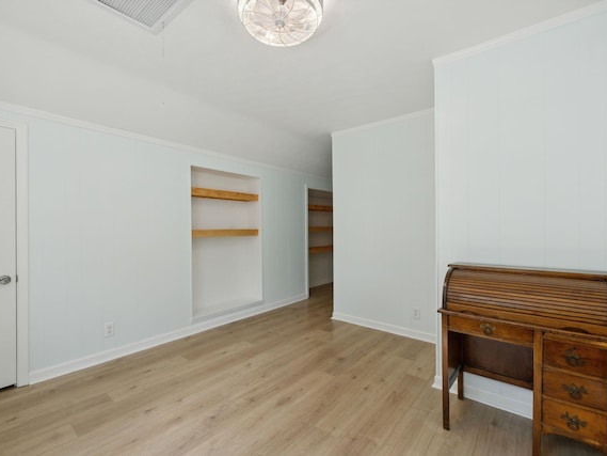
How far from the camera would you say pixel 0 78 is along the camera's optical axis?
198 cm

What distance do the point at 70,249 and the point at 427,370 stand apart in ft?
11.0

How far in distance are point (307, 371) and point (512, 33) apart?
297cm

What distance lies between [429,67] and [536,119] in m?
0.89

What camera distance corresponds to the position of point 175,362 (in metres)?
2.67

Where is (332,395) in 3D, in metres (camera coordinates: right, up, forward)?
(0.21, -1.26, 2.16)

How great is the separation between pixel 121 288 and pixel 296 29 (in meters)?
2.77

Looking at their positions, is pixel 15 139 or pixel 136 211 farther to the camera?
pixel 136 211

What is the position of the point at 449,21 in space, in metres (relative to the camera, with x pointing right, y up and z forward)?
(0.93, 1.32, 1.87)

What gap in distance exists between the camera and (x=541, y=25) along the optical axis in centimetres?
190

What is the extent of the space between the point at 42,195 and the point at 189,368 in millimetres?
1958

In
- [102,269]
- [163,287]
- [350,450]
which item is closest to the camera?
[350,450]

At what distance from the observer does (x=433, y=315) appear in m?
3.13

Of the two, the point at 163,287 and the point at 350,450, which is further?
the point at 163,287

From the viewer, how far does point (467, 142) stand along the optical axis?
85.4 inches

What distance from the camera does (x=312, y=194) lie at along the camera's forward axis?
19.5 feet

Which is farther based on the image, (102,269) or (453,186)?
(102,269)

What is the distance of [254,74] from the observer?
7.81 ft

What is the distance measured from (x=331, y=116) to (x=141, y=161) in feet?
7.13

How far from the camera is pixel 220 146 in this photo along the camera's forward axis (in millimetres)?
3578

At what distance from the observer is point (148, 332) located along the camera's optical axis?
3.02 meters

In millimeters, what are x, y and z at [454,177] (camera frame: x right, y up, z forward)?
(1144, 380, 2218)

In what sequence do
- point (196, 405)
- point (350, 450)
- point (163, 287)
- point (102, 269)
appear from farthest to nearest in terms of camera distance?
point (163, 287) → point (102, 269) → point (196, 405) → point (350, 450)
